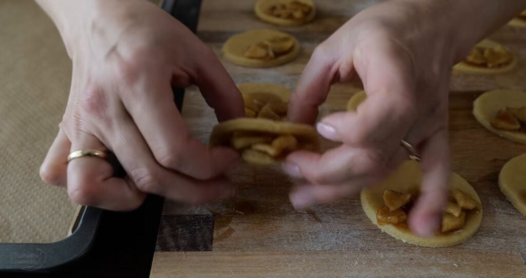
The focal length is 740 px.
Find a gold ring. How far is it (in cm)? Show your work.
Location: (87, 153)
Edge pixels: (67, 155), (107, 153)
Span in pixels = √((107 - 67)² + (155 - 153)²) = 40 px
Actual span ≈ 2.0 cm
Depth = focal length · actual span / span in pixels = 740 · 2.0 / 40 = 37.0 cm
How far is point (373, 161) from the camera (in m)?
0.357
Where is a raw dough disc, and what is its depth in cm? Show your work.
Location: (414, 182)
Edge pixels: (363, 189), (479, 226)
Span in pixels = √((479 - 363)² + (226 - 189)²) = 122 px
Actual span ≈ 7.0 cm
Depth = focal length · actual span / span in pixels = 740 · 7.0 / 122 = 42.5 cm
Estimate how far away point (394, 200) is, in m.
0.415
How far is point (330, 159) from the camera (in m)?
0.360
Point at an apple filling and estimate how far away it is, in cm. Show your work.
Location: (408, 200)
Edge pixels: (378, 209), (478, 209)
Span in pixels = 478 - 378 = 100 px
Actual span ≈ 5.6 cm
Depth = focal length · actual span / span in pixels = 740 · 5.6 / 100 = 41.4 cm
